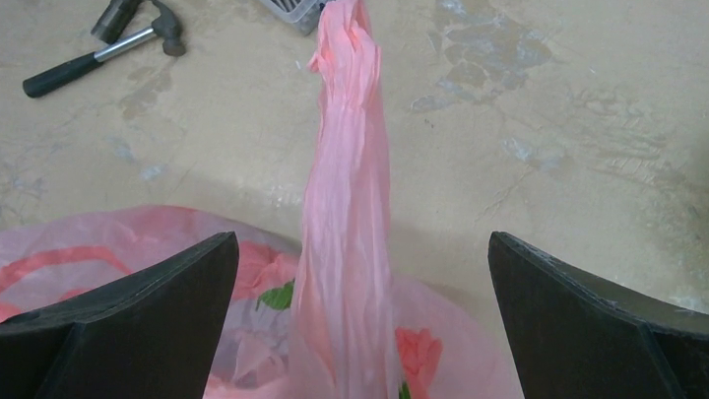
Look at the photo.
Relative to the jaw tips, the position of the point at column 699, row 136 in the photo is higher.
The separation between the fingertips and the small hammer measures 33 cm.
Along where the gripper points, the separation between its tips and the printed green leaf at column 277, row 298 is 3 cm.
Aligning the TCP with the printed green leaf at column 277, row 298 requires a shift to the left.
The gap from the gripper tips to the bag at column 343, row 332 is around 3 cm.
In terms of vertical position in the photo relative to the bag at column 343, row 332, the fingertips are further up.
